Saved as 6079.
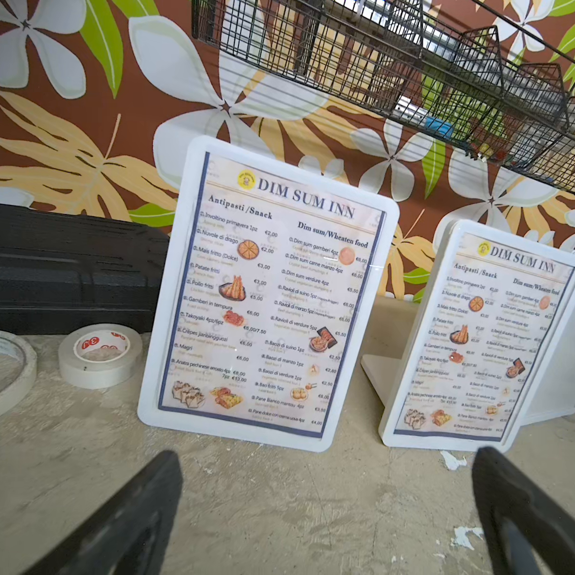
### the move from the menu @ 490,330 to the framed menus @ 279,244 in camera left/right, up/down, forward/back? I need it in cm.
left: 19.9 cm, up: 7.2 cm, back: 6.3 cm

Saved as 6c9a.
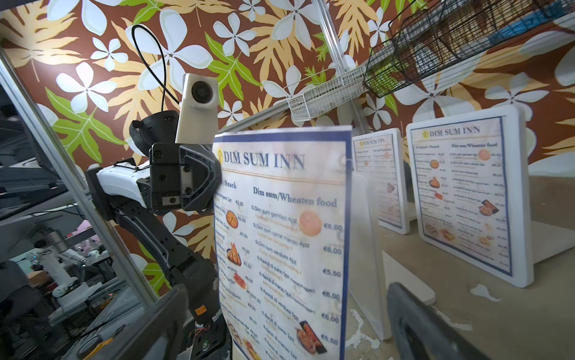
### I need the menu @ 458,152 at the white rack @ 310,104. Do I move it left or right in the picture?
left

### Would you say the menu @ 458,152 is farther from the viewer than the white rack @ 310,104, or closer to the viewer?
closer

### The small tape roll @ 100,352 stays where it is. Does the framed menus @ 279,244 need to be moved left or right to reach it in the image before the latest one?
left

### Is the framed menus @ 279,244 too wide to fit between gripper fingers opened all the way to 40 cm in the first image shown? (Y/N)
N

